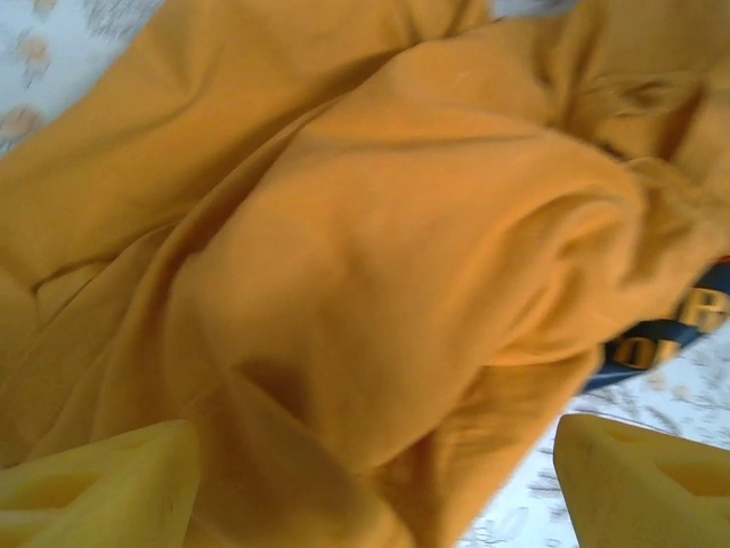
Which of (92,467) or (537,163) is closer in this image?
(92,467)

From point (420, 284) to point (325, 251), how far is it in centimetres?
3.7

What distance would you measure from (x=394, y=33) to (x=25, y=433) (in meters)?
0.263

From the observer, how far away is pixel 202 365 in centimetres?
14.5

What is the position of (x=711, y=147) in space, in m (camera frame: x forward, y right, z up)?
(0.239, 0.186, 0.069)

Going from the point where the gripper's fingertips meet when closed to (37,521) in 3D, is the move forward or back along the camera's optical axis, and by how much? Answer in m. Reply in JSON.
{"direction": "back", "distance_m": 0.035}

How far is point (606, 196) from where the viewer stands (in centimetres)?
21.3

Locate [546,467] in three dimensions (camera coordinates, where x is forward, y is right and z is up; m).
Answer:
(0.229, 0.093, -0.100)

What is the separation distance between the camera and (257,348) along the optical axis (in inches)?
5.64

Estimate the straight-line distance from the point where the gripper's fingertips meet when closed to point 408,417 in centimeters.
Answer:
6.9

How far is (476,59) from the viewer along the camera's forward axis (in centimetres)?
23.0

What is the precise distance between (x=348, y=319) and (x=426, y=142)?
8.5 cm

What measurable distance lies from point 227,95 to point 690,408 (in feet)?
1.014

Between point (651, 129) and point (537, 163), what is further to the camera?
point (651, 129)

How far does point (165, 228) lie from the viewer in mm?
199

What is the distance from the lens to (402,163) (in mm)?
171

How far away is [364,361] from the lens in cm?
15.5

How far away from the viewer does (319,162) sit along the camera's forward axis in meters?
0.164

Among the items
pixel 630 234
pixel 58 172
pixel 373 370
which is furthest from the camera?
pixel 630 234

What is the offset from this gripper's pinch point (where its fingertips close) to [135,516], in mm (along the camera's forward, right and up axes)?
(-23, -40, -5)

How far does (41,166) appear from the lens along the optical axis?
189 millimetres

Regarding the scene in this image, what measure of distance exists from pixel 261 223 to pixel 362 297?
0.043 m

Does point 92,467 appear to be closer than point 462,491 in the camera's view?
Yes

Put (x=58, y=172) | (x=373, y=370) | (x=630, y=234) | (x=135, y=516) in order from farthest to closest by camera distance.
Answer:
(x=630, y=234) → (x=58, y=172) → (x=373, y=370) → (x=135, y=516)

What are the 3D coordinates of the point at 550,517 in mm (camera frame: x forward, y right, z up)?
(223, 92, -123)

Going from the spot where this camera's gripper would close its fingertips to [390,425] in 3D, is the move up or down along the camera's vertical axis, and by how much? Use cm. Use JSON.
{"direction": "down", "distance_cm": 1.9}

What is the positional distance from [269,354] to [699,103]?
26.1 cm
